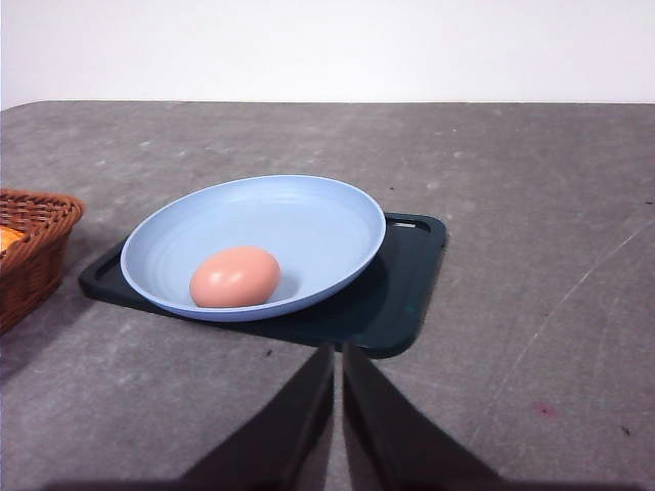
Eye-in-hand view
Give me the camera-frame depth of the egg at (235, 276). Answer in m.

About 0.289 meters from the camera.

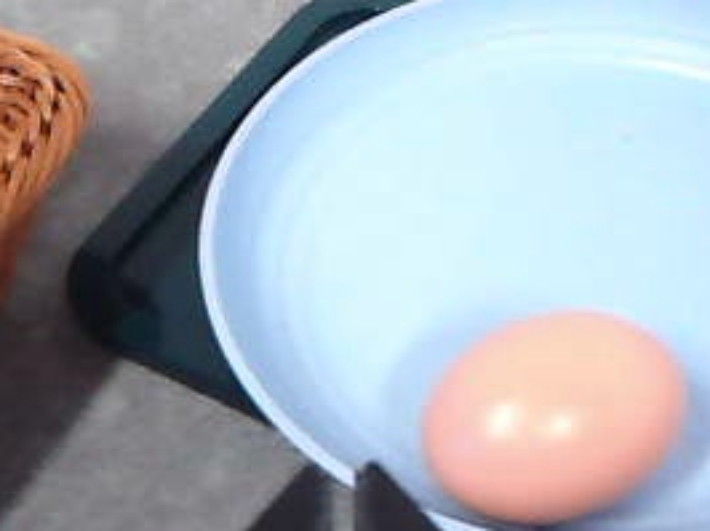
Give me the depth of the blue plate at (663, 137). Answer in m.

About 0.348 meters from the camera.

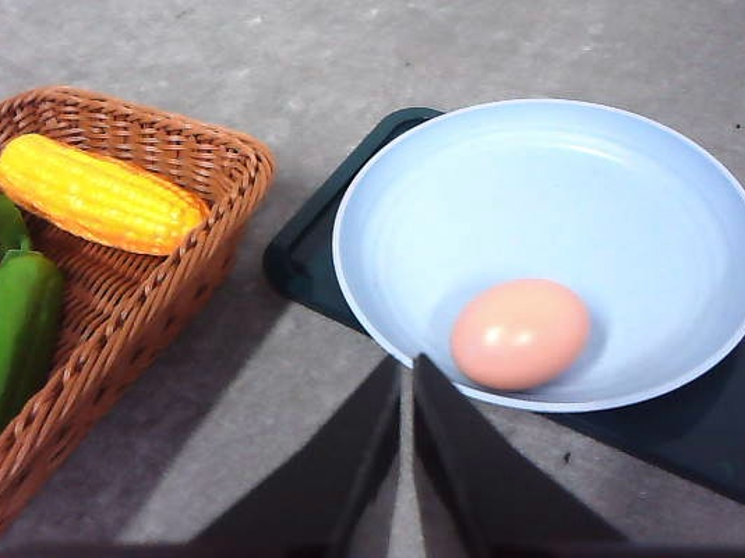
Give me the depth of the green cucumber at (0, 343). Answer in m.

About 0.273 meters from the camera.

